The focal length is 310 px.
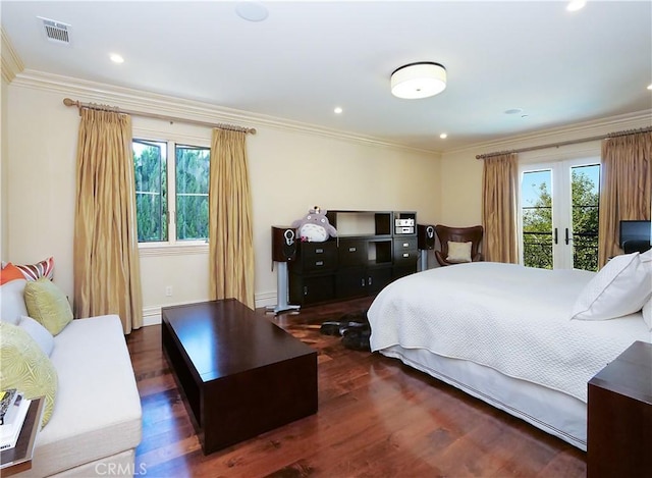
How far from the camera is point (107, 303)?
3.12 meters

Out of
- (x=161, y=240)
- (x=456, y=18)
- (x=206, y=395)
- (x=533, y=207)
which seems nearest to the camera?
(x=206, y=395)

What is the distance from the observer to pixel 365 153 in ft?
16.8

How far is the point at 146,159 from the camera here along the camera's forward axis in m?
3.51

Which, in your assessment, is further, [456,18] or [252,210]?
[252,210]

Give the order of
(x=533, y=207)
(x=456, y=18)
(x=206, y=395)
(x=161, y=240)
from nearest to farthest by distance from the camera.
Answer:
(x=206, y=395)
(x=456, y=18)
(x=161, y=240)
(x=533, y=207)

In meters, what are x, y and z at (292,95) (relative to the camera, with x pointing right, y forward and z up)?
(-0.36, 3.37, 1.54)

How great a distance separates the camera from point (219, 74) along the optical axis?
9.52 feet

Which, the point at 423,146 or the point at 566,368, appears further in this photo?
the point at 423,146

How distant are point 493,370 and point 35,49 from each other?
406 cm

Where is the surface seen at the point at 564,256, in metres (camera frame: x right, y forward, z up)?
(3.48, 4.58, -0.25)

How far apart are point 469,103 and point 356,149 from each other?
5.96 feet

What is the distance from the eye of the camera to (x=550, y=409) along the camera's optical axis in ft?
5.39

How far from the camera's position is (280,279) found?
405cm

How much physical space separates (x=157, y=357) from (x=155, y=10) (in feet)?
8.43

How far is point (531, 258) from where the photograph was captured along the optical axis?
4953 mm

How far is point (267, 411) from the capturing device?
5.58 ft

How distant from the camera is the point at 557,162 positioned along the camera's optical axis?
462 centimetres

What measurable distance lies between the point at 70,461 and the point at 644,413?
1870mm

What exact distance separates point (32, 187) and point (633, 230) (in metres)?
6.35

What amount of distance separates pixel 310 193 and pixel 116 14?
285 cm

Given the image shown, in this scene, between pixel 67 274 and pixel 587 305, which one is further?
pixel 67 274

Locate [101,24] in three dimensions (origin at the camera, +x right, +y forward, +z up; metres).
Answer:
(-1.55, 2.17, 1.48)
